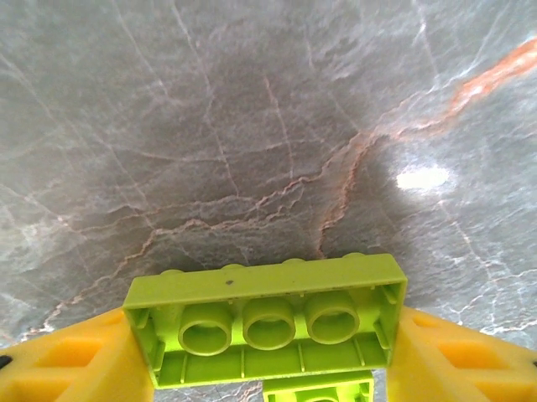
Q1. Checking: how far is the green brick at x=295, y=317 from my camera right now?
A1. ~83 millimeters

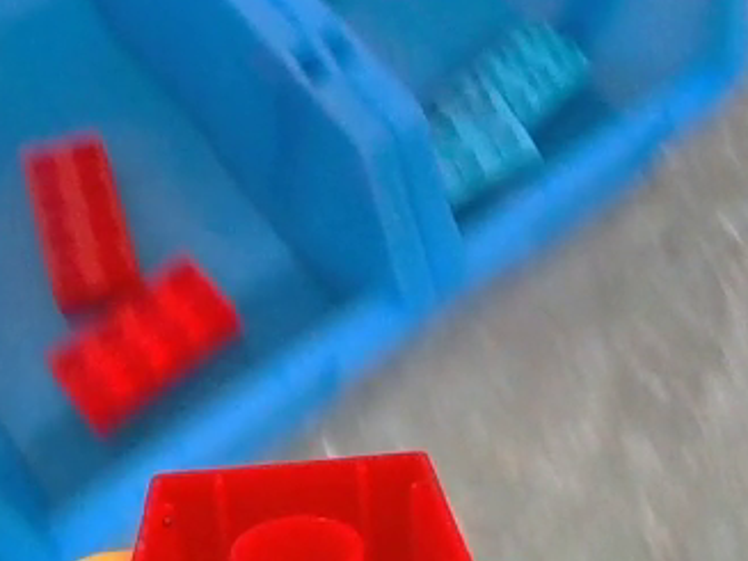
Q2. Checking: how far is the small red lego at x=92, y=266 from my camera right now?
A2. ~327 millimeters

